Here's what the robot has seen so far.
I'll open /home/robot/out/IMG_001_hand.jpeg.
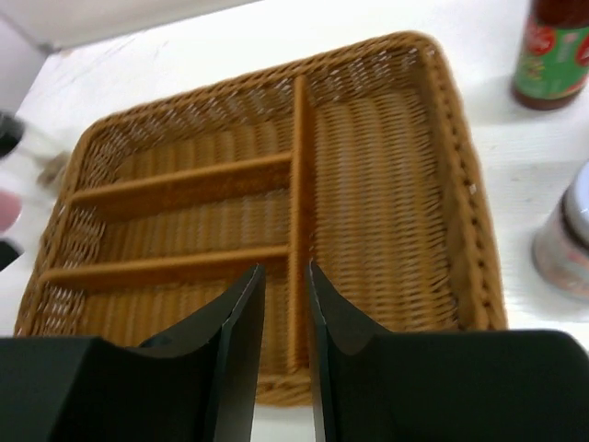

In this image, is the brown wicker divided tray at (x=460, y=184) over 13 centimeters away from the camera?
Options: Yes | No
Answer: Yes
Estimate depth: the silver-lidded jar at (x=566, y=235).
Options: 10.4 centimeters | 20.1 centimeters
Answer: 20.1 centimeters
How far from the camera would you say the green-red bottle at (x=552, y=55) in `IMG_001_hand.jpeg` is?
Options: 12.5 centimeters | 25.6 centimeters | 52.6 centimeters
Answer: 25.6 centimeters
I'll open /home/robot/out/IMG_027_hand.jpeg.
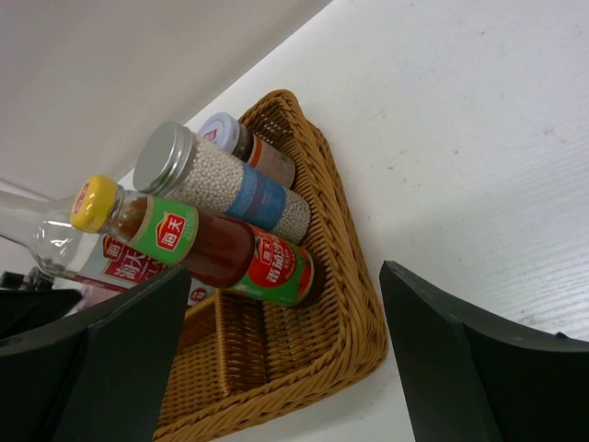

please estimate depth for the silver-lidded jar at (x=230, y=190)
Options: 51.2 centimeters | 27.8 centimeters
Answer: 27.8 centimeters
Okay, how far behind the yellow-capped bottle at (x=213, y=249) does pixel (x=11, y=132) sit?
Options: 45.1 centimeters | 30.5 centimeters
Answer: 45.1 centimeters
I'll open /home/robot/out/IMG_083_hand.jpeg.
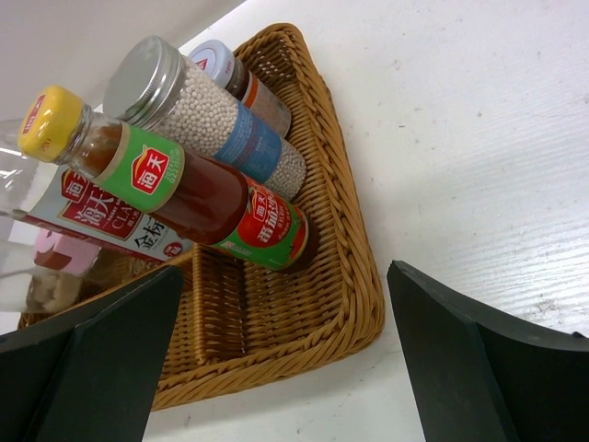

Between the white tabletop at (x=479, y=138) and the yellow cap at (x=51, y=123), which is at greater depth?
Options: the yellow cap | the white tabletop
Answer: the white tabletop
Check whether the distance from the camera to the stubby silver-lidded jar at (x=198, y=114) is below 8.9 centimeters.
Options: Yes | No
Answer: No
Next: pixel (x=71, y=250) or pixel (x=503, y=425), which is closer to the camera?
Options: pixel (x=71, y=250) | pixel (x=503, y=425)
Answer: pixel (x=503, y=425)
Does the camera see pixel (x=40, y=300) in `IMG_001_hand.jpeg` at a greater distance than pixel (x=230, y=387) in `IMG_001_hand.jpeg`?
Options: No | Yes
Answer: Yes
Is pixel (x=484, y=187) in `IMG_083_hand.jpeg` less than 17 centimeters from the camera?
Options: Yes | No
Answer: No
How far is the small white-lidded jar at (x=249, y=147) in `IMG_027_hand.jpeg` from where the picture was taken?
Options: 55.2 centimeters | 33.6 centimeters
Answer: 33.6 centimeters
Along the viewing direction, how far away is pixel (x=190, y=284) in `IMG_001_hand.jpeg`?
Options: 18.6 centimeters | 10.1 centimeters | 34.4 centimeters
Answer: 34.4 centimeters
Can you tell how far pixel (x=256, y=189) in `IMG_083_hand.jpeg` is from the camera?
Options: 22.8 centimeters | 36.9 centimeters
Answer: 22.8 centimeters
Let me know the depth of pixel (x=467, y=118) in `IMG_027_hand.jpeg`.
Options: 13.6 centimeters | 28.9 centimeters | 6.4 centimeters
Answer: 28.9 centimeters
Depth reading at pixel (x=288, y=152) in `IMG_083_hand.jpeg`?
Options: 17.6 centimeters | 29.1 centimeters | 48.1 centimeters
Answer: 29.1 centimeters
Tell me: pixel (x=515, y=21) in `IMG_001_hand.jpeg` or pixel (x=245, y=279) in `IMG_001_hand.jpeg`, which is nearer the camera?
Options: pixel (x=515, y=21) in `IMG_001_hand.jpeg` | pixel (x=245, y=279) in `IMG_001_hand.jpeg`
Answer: pixel (x=245, y=279) in `IMG_001_hand.jpeg`
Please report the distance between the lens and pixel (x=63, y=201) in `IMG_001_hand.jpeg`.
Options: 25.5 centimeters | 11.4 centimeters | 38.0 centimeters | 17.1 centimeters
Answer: 38.0 centimeters
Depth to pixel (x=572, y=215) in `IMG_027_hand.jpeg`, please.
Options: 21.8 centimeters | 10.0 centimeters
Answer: 21.8 centimeters
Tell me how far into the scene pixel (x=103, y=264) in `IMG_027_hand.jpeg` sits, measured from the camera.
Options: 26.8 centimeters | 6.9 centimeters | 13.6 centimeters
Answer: 26.8 centimeters
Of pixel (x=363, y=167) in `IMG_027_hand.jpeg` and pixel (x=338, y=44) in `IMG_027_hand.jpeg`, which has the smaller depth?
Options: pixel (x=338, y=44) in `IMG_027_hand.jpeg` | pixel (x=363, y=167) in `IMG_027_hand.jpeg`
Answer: pixel (x=363, y=167) in `IMG_027_hand.jpeg`
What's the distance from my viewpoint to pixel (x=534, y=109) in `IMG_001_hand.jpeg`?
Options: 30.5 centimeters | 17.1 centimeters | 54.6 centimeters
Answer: 30.5 centimeters
